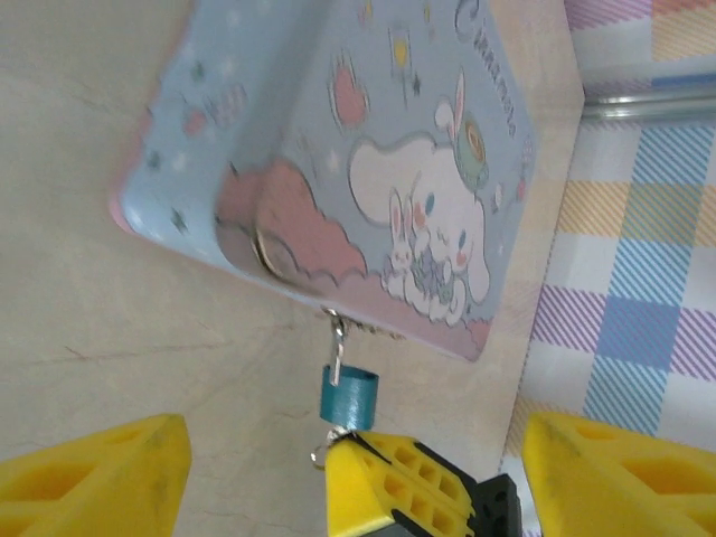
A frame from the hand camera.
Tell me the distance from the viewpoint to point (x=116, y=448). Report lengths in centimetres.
The camera is 7.4 cm from point (x=116, y=448).
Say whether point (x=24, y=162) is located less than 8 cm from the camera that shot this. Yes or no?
No
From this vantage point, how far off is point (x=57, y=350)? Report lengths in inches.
Somewhere near 5.4 in.
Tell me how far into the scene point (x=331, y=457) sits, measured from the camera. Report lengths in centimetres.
19.7 cm from the camera.
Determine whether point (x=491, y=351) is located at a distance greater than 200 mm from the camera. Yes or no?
Yes
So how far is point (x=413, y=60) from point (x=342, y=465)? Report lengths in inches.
6.4 in
